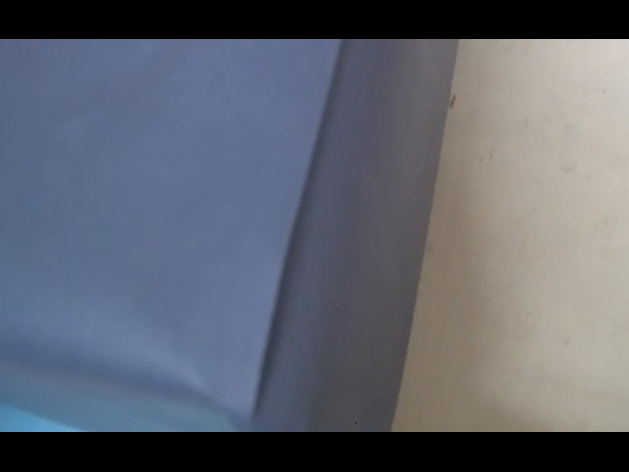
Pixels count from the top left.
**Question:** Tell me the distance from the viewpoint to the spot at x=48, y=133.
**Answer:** approx. 7.2 centimetres

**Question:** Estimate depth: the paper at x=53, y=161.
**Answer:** approx. 7.1 centimetres

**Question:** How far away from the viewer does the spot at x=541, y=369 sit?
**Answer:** approx. 10.3 centimetres

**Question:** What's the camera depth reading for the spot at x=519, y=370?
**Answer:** approx. 10.5 centimetres

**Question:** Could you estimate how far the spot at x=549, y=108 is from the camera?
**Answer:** approx. 12.6 centimetres

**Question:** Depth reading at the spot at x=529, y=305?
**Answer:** approx. 10.9 centimetres

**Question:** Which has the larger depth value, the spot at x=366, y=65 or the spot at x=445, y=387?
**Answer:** the spot at x=445, y=387

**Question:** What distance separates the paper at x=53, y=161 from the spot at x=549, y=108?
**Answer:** approx. 12.1 centimetres

